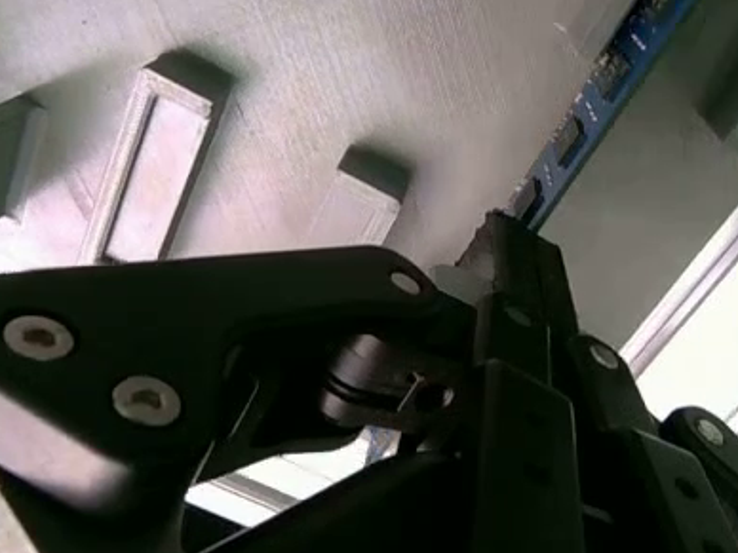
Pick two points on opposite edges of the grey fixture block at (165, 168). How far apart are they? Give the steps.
Physical span ≈ 1.8 cm
Endpoints: (114, 151), (193, 178)
Span in pixels = √((193 − 114)² + (178 − 151)²) = 83 px
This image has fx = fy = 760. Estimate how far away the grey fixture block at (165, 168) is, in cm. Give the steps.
Depth = focal length × physical span / span in pixels = 760 × 1.8 / 83 = 16.5 cm
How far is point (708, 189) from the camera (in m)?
0.18
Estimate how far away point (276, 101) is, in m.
0.18
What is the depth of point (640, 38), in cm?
14.4
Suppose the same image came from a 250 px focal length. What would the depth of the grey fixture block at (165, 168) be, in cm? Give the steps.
Depth = focal length × physical span / span in pixels = 250 × 1.8 / 83 = 5.4 cm
